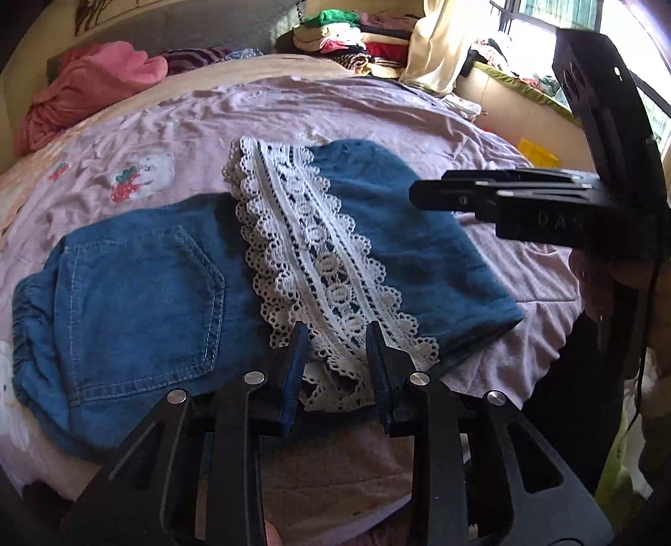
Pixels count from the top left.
So how far away from us is the spot at pixel <156, 275> in this picture?
Approximately 13 cm.
Does this frame include the blue denim pants? (Y/N)
Y
